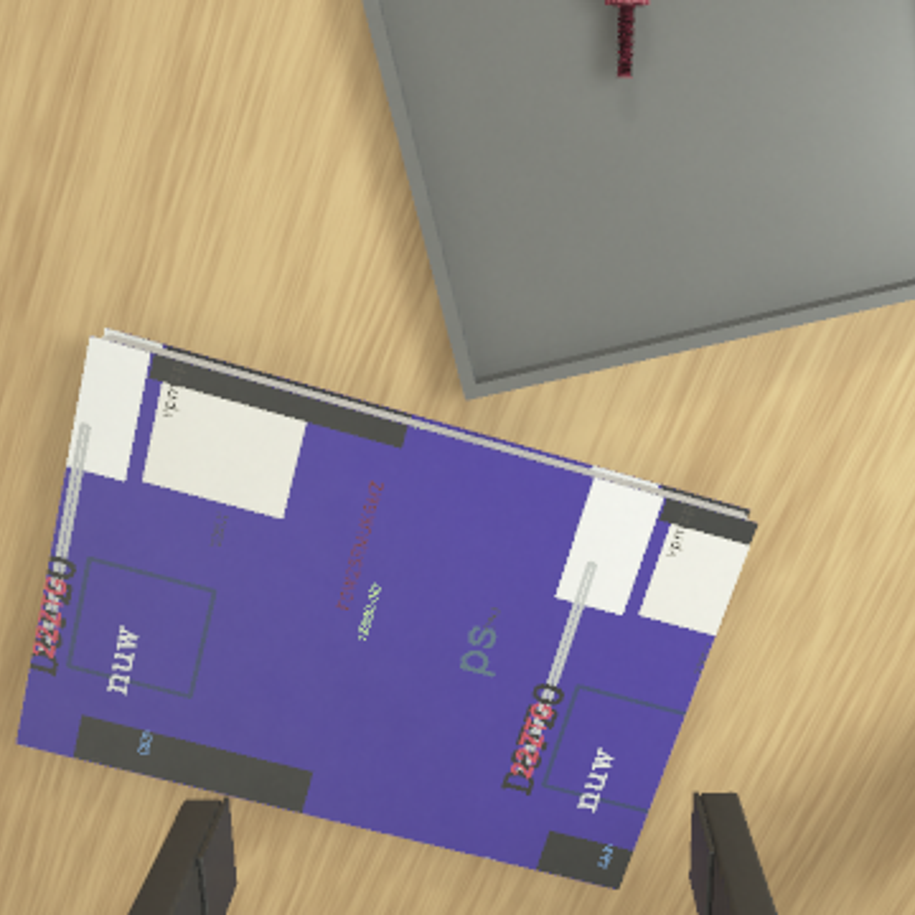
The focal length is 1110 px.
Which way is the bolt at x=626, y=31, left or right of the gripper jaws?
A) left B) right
B)
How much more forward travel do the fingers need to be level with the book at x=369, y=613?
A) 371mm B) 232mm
B)
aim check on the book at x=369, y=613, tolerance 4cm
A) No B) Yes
A)
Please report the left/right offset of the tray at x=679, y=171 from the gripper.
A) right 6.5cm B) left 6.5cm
A)
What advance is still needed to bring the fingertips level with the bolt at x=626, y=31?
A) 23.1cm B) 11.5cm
A)
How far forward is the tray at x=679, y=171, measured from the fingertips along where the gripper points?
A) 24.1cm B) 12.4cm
A)
